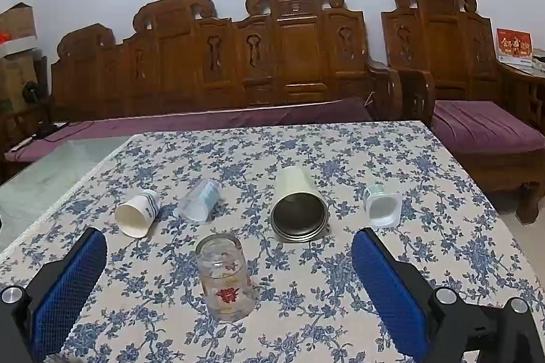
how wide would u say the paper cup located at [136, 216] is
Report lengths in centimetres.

6.2

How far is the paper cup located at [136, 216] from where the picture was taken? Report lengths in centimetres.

51.1

